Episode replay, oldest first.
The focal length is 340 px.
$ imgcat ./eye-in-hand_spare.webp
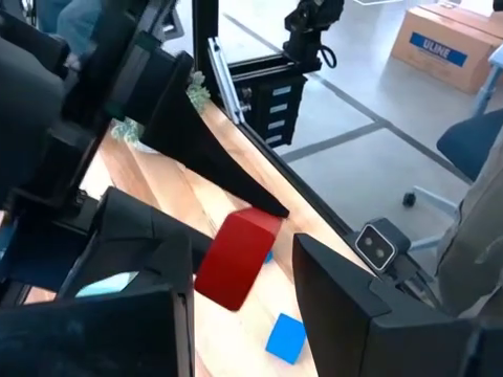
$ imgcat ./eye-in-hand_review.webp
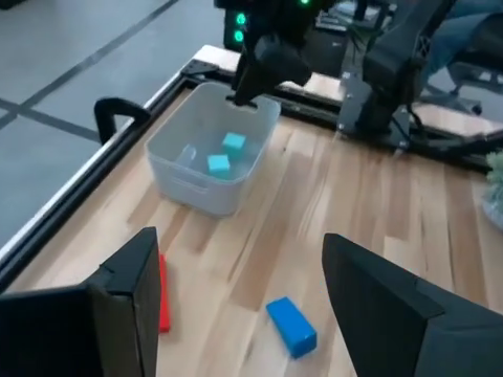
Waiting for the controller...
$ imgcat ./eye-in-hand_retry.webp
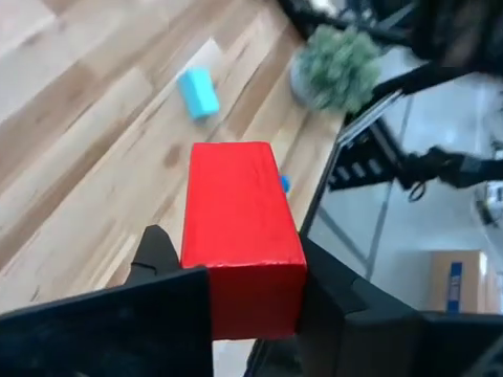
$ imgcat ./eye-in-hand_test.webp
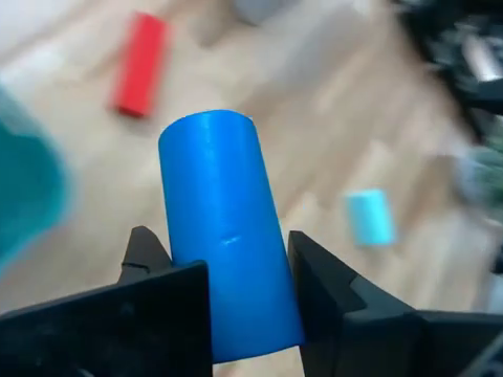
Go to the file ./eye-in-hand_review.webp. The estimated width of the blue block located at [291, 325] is 3 centimetres.
